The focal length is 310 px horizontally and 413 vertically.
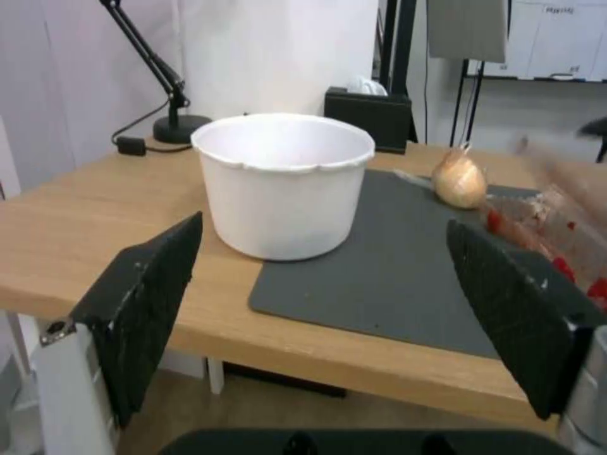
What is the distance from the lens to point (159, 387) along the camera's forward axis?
120.3 cm

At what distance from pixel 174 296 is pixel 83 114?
110.6 cm

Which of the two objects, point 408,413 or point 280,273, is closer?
point 280,273

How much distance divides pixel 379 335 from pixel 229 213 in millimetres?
193

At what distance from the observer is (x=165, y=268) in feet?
0.320

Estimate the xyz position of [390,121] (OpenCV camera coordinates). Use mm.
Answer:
(205, -188, 717)

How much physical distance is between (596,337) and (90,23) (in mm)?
1138

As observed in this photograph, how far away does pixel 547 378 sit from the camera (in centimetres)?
7.7

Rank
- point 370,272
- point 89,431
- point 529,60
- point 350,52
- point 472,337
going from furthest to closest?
1. point 529,60
2. point 350,52
3. point 370,272
4. point 472,337
5. point 89,431

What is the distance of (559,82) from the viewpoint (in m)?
2.548

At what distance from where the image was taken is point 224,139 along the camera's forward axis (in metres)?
0.455

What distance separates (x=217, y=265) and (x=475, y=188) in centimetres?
40.1

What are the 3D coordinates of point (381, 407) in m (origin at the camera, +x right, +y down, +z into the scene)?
(0.301, 0.512, 1.166)

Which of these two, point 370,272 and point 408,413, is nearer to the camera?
point 370,272

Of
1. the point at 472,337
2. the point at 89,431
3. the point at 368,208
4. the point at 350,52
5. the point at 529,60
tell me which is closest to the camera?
the point at 89,431

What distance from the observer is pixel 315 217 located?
346 mm

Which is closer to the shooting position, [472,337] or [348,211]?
[472,337]

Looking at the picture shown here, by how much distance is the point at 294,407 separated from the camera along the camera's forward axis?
1157mm

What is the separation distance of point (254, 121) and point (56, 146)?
0.820 m

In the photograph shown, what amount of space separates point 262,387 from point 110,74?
0.964 m

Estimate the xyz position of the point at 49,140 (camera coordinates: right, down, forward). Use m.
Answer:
(-0.762, -0.199, 0.912)

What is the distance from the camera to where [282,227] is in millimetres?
345

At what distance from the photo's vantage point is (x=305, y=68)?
2.737 ft
